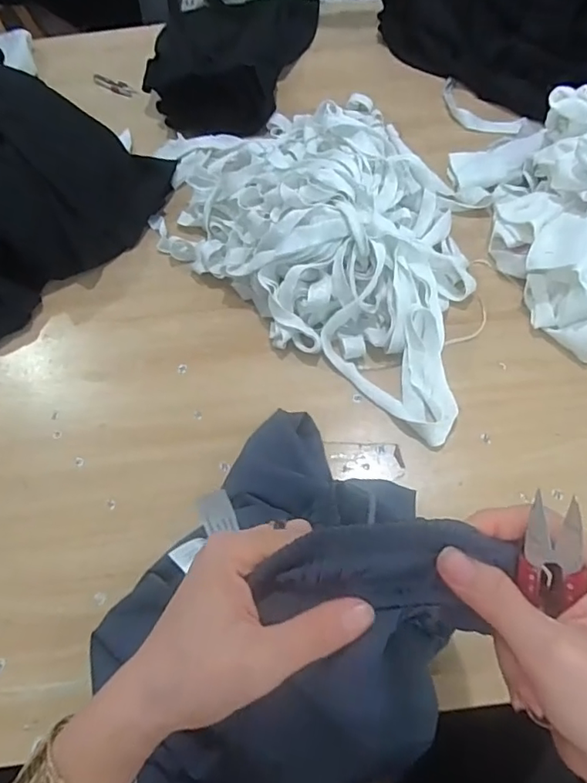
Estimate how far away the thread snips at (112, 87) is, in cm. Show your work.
Opposite edges: (93, 77), (136, 94)
Real span ≈ 8.5 cm
Span in the image = √((136 − 93)² + (94 − 77)²) = 46 px
Focal length ≈ 540 px
Distance = focal length × real span ÷ span in the image = 540 × 8.5 ÷ 46 = 99.8 cm
